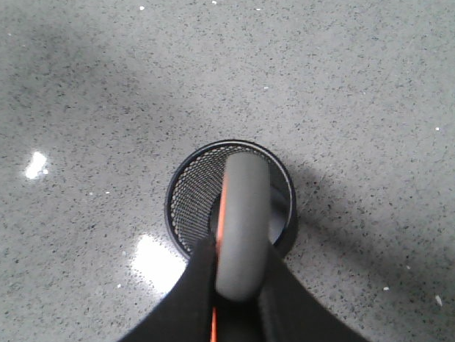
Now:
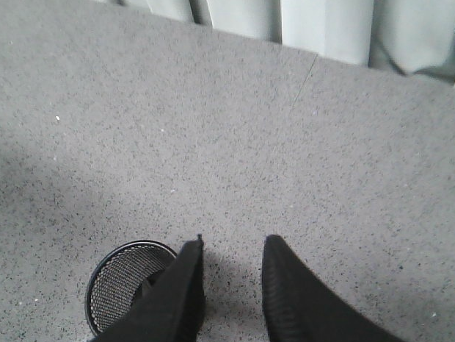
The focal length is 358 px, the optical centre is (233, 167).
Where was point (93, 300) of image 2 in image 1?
[174, 205]
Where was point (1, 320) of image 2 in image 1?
[71, 208]
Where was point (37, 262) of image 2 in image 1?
[109, 152]
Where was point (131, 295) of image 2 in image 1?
[211, 203]
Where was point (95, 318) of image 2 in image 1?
[175, 226]
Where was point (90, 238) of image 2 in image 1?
[167, 133]
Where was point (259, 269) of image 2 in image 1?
[371, 196]
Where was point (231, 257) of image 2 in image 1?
[335, 176]
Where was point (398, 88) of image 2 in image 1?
out of view
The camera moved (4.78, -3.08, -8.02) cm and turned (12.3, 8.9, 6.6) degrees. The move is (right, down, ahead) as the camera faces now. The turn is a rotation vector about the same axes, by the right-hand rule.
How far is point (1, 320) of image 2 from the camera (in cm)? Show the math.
Match in image 1: (71, 208)
Lens distortion: small
With the camera's turn undone = (71, 208) rotated by (-12.3, -8.9, -6.6) degrees = (-2, 322)
Parallax in x = -2 - 1 = -3 px, too small to triangulate
Estimated depth: about 40.3 cm
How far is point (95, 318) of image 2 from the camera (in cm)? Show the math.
Match in image 1: (175, 226)
Lens distortion: small
With the camera's turn undone = (175, 226) rotated by (-12.3, -8.9, -6.6) degrees = (123, 324)
Parallax in x = 123 - 95 = 28 px
Pixels from centre = 123 - 233 = -110 px
Depth = (focal length * move right - pixels from centre * move ahead) / parallax = (358 * 4.78 - (-110) * (-8.02)) / 28 = (1711.24 - 882.2) / 28 = 829.04 / 28 = 29.6 cm
